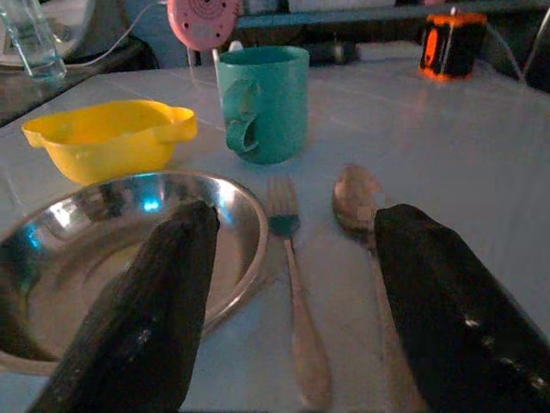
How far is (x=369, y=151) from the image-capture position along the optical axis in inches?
14.31

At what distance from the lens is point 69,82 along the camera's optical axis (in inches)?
26.17

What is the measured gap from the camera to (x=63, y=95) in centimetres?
60.1

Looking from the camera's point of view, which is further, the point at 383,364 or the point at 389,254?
the point at 383,364

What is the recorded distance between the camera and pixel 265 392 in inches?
6.14

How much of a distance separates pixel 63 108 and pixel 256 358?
0.528m

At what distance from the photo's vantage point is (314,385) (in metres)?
0.158

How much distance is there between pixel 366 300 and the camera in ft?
0.649

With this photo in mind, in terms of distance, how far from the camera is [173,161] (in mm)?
353

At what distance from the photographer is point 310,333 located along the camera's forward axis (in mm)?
181

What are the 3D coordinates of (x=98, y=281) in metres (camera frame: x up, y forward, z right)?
(-0.049, 0.214, -0.110)

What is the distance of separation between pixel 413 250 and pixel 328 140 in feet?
1.056

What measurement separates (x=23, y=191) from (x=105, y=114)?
101 millimetres

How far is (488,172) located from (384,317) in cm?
20.9

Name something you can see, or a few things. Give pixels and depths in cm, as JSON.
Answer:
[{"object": "fork", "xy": [292, 259], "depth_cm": 22.2}, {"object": "spoon", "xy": [357, 200], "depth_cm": 24.9}]

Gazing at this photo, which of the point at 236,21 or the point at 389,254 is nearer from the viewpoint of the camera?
the point at 389,254

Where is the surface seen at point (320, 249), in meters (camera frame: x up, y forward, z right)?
(-0.031, 0.234, 0.029)

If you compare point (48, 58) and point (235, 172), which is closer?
point (235, 172)
